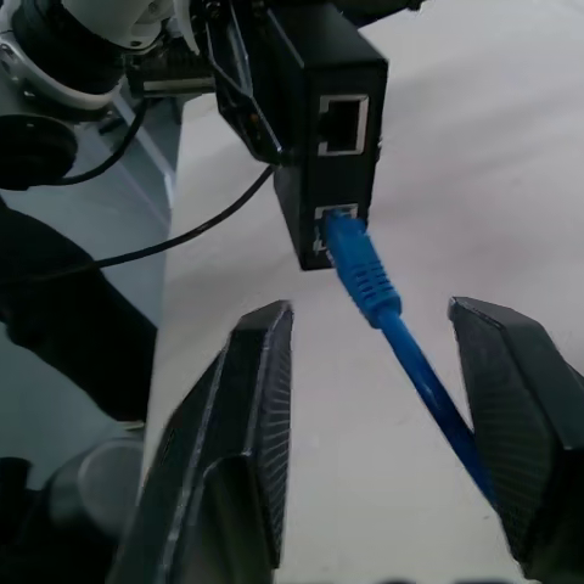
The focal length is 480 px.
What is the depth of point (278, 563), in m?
0.069
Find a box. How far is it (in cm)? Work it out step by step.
Pixel: (327, 122)
Endpoints: (286, 137), (380, 134)
Size in pixels = √((380 − 286)² + (137 − 134)²) = 94 px
True size ≈ 2.3 cm
Distance = focal length × true size / size in pixels = 480 × 2.3 / 94 = 11.7 cm
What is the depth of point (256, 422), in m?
0.063
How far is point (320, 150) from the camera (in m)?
0.117
